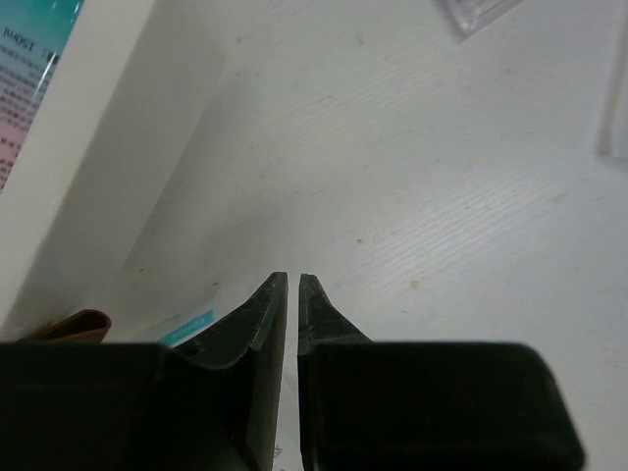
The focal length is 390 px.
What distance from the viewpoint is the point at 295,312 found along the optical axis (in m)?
0.245

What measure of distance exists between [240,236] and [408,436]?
0.714ft

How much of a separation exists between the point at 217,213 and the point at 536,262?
0.203 m

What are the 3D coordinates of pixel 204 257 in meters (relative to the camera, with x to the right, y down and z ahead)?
(-0.064, 0.012, 0.243)

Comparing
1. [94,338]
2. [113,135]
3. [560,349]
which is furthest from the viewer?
[560,349]

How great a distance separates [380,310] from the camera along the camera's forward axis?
0.815ft

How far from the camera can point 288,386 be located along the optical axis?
25.1 cm

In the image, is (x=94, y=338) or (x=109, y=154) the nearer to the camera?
(x=109, y=154)

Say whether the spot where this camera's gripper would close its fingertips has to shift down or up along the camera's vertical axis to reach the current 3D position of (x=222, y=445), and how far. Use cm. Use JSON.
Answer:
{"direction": "down", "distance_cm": 1.7}

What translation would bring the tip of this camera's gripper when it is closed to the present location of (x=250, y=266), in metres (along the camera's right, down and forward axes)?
(-0.030, 0.000, 0.095)

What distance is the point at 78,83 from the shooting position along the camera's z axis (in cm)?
8.6

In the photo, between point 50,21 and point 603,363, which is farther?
point 603,363

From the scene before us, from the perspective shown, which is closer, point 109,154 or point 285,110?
point 109,154

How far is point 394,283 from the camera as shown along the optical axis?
0.245 m

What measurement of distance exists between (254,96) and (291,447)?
0.205 meters

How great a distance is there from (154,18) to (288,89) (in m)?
0.144

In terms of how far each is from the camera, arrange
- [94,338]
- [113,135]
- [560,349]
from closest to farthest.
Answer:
[113,135], [94,338], [560,349]

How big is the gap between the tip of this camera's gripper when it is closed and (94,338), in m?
0.075

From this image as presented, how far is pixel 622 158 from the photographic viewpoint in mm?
231

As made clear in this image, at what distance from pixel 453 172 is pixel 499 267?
6.8 cm

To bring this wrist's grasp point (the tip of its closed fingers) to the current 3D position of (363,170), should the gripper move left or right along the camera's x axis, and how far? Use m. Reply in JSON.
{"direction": "right", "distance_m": 0.040}

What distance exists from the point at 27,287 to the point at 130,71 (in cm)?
6.3

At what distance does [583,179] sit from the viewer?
0.233 metres

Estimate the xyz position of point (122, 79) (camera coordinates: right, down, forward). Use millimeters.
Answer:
(-43, -37, 89)

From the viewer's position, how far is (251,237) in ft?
0.791

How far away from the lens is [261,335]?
3.47 inches

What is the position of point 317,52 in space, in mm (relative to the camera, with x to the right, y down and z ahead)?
(6, -108, 222)
